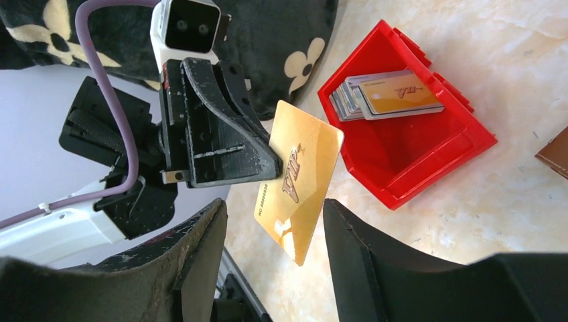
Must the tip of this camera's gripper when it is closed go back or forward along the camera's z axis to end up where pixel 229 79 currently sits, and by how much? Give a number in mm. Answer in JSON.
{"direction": "forward", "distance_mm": 81}

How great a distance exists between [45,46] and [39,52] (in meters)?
0.04

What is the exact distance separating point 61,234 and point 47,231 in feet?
0.04

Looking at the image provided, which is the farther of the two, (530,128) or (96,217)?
(96,217)

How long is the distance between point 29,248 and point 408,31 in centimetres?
52.7

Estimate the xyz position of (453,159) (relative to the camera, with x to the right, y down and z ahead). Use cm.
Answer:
(15.8, -0.3, 26.9)

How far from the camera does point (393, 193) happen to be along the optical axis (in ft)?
1.00

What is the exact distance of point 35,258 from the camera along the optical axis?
30.9cm

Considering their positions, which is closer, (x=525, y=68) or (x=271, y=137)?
(x=271, y=137)

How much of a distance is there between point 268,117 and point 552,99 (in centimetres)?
45.0

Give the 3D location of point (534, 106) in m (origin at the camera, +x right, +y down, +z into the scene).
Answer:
(0.223, -0.050, 0.254)

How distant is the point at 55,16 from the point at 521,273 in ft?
1.83

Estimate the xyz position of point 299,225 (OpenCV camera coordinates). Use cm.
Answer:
(0.8, 3.6, 16.6)

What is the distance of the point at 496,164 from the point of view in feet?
0.88

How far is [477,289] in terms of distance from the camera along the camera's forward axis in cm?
4.0

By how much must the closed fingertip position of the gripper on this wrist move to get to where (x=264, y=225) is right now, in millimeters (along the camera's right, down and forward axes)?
(-9, 21, 43)

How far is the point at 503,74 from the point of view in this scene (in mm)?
282

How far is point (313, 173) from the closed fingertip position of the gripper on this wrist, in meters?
0.03

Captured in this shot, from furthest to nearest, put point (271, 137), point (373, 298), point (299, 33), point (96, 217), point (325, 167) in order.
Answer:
1. point (299, 33)
2. point (96, 217)
3. point (271, 137)
4. point (325, 167)
5. point (373, 298)

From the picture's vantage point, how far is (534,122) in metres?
0.25

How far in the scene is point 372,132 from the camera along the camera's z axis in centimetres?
38.0

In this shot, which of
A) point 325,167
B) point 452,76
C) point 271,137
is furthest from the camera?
point 452,76

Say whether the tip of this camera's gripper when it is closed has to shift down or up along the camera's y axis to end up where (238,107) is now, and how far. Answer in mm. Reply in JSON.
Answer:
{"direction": "up", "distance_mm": 61}

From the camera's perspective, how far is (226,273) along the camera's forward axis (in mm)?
622

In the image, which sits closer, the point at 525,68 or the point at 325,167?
the point at 325,167

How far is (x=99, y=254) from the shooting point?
26.95 inches

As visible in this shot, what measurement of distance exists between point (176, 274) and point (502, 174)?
29.4 cm
